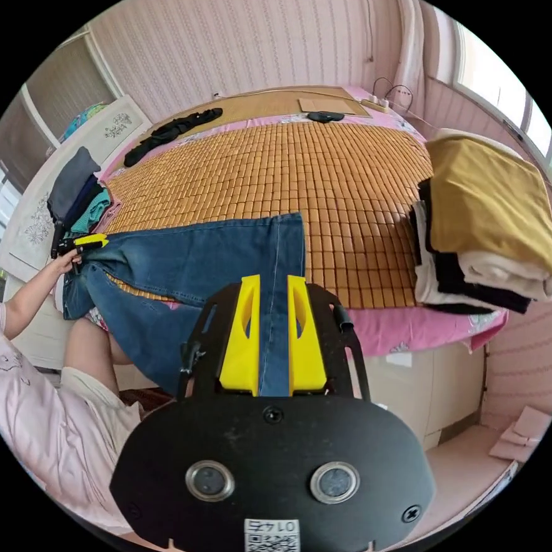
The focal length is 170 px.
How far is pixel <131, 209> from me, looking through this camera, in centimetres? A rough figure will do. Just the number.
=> 53
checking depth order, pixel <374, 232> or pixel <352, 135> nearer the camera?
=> pixel <374, 232>
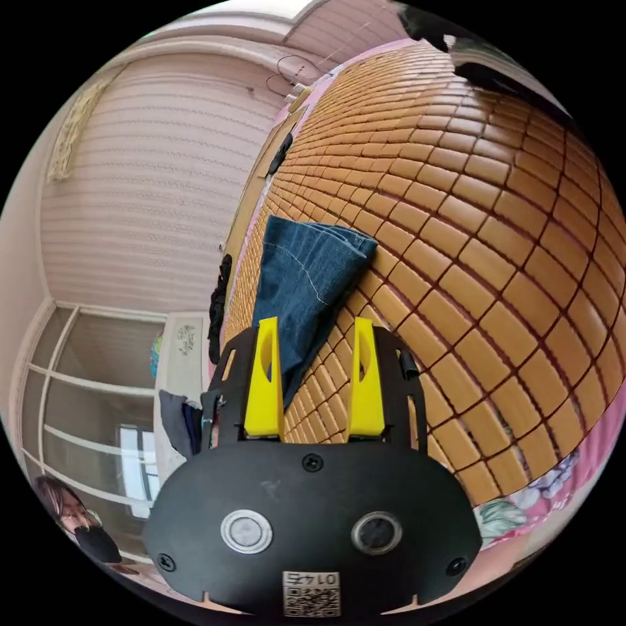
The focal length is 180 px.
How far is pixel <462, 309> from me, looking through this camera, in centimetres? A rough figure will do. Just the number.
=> 9
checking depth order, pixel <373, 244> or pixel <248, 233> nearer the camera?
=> pixel <373, 244>
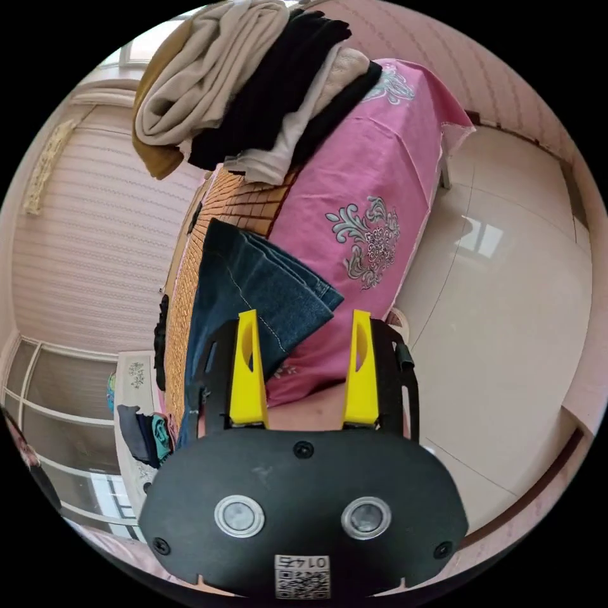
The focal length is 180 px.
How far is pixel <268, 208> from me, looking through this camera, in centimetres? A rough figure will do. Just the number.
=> 18
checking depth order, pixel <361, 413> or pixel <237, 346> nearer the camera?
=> pixel <361, 413>
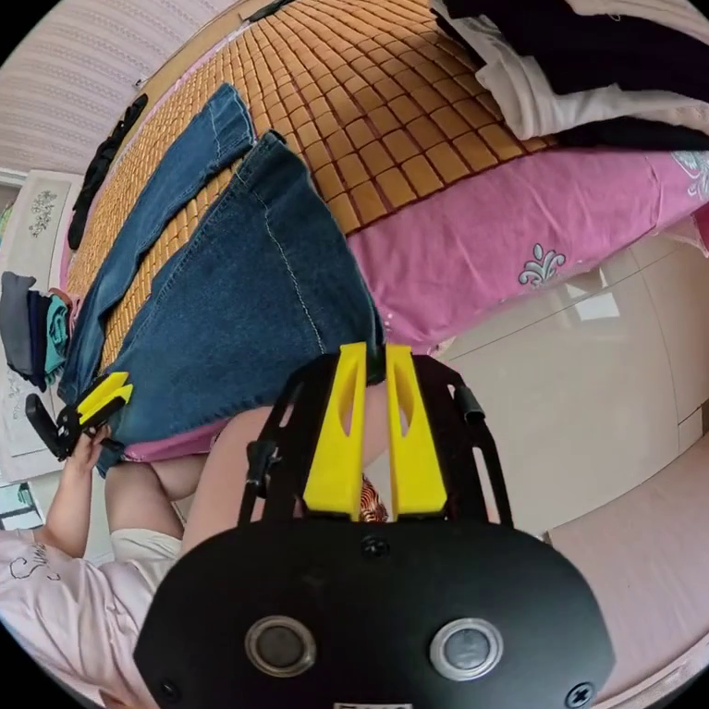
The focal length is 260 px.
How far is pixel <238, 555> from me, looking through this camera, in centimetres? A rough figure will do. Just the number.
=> 4
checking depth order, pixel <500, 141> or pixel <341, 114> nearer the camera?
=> pixel <500, 141>
